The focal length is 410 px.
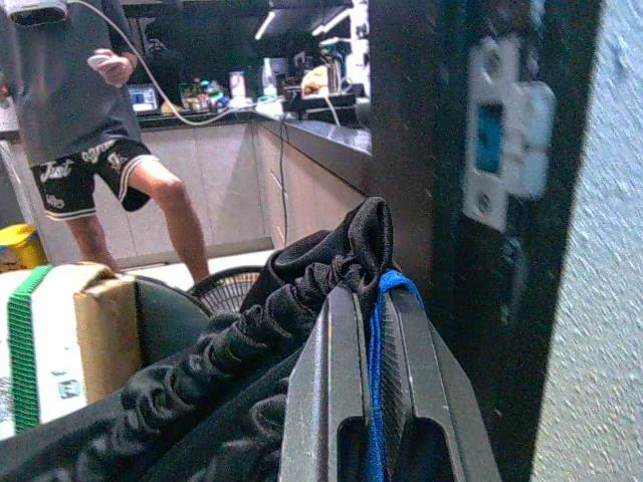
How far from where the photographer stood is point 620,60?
134 millimetres

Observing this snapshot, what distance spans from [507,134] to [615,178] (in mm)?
41

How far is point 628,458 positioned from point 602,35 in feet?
0.66

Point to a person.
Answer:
(91, 111)

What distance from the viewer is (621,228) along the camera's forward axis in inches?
6.18

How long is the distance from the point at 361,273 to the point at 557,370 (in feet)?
0.44

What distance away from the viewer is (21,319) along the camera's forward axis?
0.28m

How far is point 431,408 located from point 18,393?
0.33 m

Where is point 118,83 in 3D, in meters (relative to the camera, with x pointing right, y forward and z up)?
(-0.614, 1.217, 0.445)

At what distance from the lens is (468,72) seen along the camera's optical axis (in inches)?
6.50

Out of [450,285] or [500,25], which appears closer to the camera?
[500,25]

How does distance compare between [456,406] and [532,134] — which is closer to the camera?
[456,406]

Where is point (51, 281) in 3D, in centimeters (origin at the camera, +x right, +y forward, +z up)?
(-21.0, 31.3, -3.9)

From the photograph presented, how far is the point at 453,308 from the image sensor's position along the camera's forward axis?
8.04 inches

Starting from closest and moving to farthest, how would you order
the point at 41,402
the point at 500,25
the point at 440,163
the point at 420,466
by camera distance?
the point at 420,466 → the point at 500,25 → the point at 440,163 → the point at 41,402

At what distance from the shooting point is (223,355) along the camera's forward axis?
10.7cm

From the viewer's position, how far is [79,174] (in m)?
1.21

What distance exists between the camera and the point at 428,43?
0.17m
